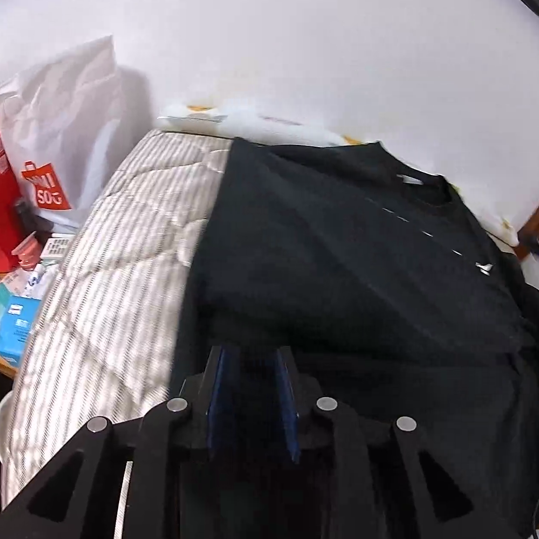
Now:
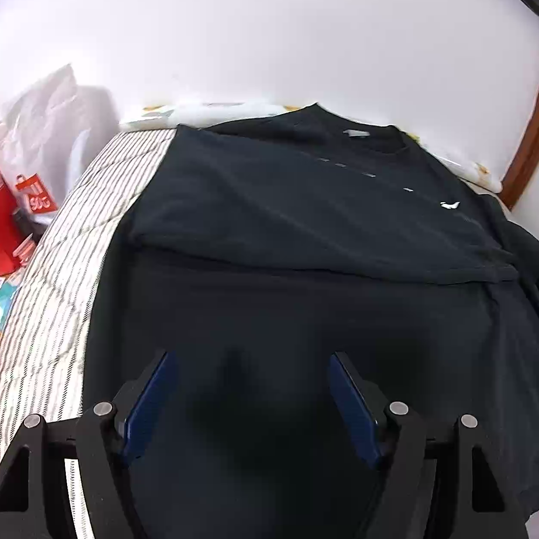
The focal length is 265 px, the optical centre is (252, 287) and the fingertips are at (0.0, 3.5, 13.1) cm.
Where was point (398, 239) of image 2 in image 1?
[459, 314]
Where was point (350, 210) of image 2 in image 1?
[423, 279]
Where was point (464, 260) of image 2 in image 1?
[500, 332]
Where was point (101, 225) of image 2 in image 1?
[147, 258]
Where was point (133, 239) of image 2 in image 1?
[212, 299]
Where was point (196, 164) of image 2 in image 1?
[273, 201]
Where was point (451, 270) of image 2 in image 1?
[491, 344]
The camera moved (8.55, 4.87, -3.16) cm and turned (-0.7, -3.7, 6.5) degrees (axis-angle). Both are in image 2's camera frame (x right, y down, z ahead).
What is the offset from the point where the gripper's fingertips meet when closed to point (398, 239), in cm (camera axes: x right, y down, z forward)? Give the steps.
Same point in image 1: (459, 314)
Lens distortion: too large to triangulate
Estimated depth ≈ 23.2 cm
Right of the camera ≈ 14.6 cm
Down from the camera ≈ -4.8 cm
Offset = (right, down, depth) - fingertips = (14.6, -4.8, 23.2) - (0.0, 3.5, 13.1) = (14.6, -8.3, 10.1) cm
Would closing now pinch that exact spot? no
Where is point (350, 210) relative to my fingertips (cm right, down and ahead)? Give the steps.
Same point in image 1: (423, 279)
Lens distortion: too large to triangulate
Estimated depth ≈ 25.1 cm
Right of the camera ≈ 10.1 cm
Down from the camera ≈ -8.0 cm
Offset = (right, down, depth) - fingertips = (10.1, -8.0, 25.1) - (0.0, 3.5, 13.1) = (10.1, -11.5, 12.0) cm
Would closing now pinch that exact spot? no
